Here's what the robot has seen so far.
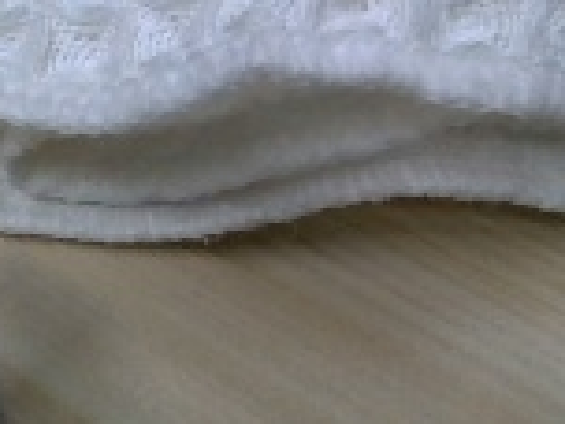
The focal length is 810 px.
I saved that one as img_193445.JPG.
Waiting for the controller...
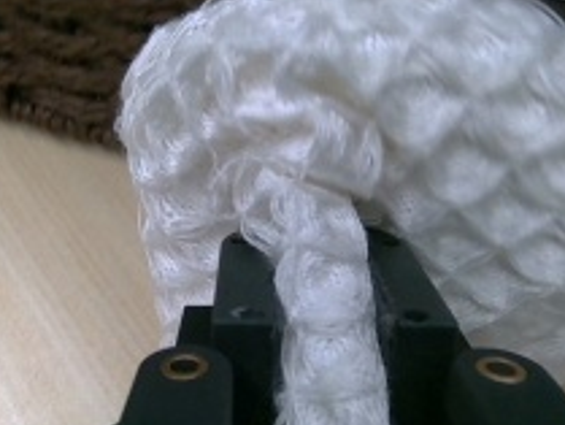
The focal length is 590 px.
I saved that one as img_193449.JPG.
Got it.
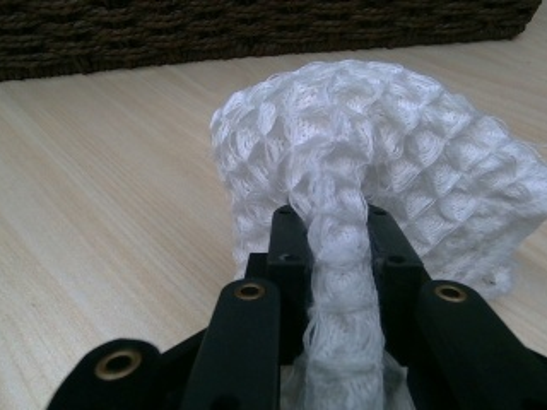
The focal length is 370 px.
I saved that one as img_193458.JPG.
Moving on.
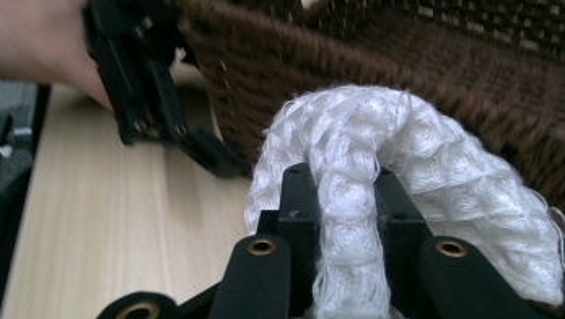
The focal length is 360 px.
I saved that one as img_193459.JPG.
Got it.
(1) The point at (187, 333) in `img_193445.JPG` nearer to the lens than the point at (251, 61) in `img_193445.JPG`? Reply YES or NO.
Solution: NO
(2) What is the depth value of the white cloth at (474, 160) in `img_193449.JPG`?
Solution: around 88 mm
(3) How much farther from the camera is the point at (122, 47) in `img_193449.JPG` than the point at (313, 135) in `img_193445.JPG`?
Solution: 37 mm
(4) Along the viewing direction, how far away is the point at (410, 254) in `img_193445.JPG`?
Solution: around 106 mm
